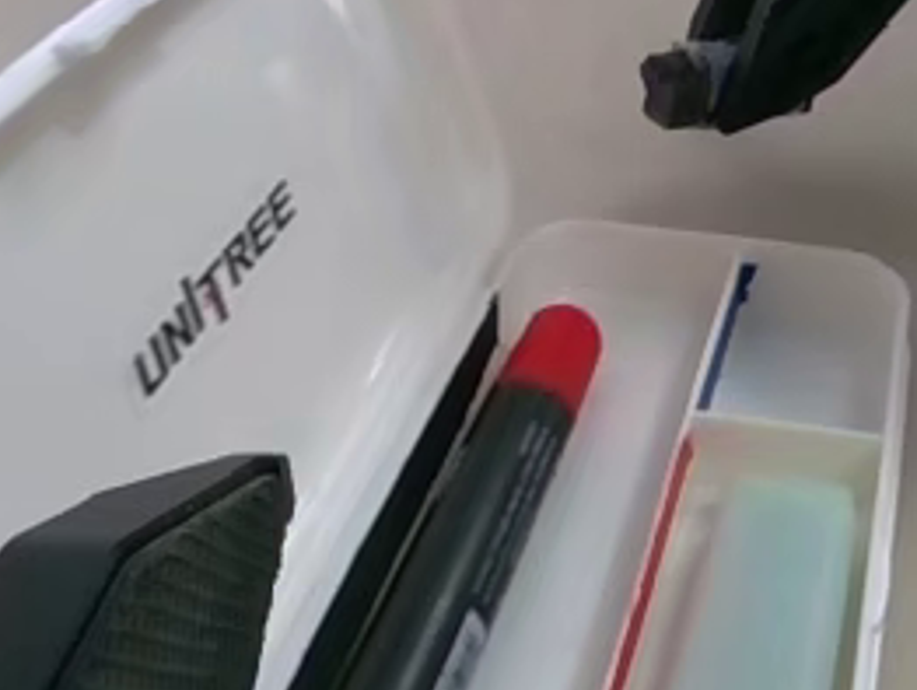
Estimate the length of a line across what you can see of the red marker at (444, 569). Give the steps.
Real size ≈ 1.7 cm
Edge pixels: (408, 552), (503, 598)
Size in pixels = √((503 − 408)² + (598 − 552)²) = 106 px
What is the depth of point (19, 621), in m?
0.069
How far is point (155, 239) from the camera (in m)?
0.188
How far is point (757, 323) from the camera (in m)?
0.297
